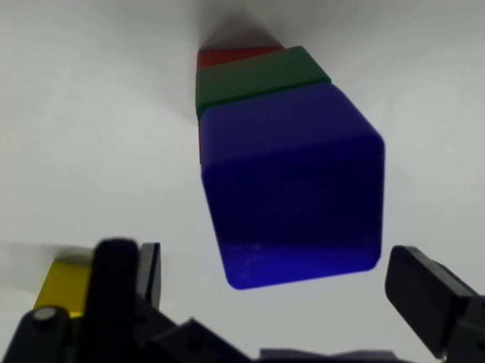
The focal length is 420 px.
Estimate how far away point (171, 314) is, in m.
0.370
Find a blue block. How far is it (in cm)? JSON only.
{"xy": [290, 142], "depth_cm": 12.0}
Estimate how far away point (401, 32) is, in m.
0.234
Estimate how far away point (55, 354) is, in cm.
8.9
